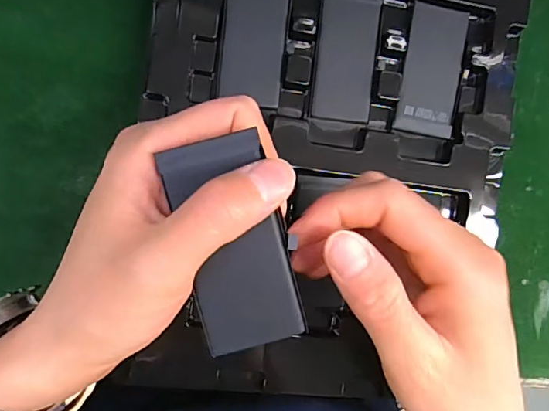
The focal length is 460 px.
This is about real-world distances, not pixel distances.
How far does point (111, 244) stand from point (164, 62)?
0.132 meters

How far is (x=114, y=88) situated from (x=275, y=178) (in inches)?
6.90

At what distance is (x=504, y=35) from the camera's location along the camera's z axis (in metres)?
0.276

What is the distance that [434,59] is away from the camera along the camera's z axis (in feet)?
0.906

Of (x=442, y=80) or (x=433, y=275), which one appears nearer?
(x=433, y=275)

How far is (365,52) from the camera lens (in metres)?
0.269

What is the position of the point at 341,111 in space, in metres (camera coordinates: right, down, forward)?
(0.039, -0.055, 0.270)

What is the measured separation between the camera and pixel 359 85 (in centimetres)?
27.0

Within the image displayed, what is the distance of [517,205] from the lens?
336 millimetres

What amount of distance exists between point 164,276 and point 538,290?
0.303 metres

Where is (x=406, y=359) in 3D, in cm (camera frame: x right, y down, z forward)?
(4.8, 5.6, 16.8)

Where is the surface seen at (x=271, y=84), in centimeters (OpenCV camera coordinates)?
(-0.2, -7.0, 26.4)

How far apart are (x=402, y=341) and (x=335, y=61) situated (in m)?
0.167

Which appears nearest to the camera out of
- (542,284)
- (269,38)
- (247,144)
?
(247,144)

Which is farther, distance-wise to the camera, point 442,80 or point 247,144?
point 442,80

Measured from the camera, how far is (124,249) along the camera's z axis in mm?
151

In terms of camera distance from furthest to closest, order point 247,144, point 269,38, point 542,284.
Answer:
point 542,284, point 269,38, point 247,144

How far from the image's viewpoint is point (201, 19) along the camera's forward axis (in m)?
0.251

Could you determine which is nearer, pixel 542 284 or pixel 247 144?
pixel 247 144

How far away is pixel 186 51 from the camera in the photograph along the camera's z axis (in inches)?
9.91

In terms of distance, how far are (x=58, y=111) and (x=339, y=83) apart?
17.2 centimetres

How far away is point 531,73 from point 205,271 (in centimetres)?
29.4

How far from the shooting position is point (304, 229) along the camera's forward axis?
17.9cm
